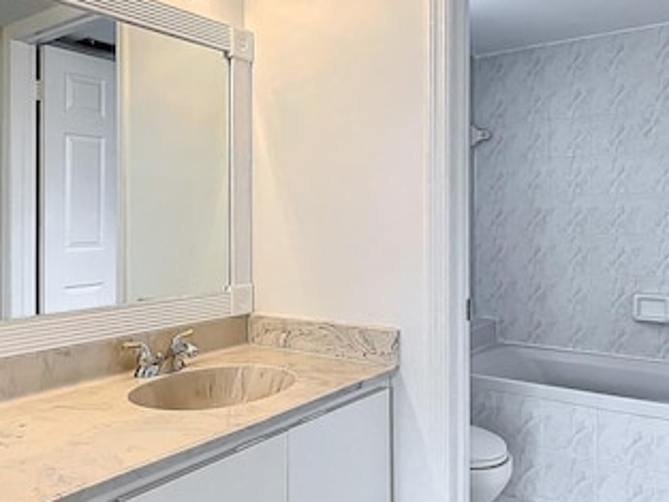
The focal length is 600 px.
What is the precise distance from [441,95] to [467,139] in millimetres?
176

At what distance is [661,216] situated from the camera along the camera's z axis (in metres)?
3.48

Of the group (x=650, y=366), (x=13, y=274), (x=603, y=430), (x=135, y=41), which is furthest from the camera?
(x=650, y=366)

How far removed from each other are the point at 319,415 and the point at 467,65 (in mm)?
1092

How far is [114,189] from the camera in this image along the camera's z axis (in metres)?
1.76

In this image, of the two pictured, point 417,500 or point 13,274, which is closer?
point 13,274

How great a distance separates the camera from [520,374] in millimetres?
3768

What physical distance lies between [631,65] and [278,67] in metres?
2.42

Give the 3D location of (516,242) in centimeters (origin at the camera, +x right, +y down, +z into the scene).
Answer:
(116, -6, 395)

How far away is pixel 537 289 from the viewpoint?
389 cm

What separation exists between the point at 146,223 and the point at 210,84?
0.52 meters

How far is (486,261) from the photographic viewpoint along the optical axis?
13.3ft

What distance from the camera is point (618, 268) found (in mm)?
3640

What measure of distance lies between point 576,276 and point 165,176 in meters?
2.76

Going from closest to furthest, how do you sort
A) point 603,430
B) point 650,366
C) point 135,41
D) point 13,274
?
1. point 13,274
2. point 135,41
3. point 603,430
4. point 650,366

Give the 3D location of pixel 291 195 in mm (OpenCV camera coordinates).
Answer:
(-148, -191, 2010)

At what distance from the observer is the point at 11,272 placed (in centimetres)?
147

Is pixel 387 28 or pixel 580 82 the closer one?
pixel 387 28

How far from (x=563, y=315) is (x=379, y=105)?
2.51 m

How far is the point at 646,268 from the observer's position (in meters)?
3.55

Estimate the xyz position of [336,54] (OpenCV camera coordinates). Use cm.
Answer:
(0, -63, 189)

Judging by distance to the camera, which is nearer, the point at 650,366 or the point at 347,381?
the point at 347,381

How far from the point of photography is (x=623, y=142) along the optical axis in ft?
11.7
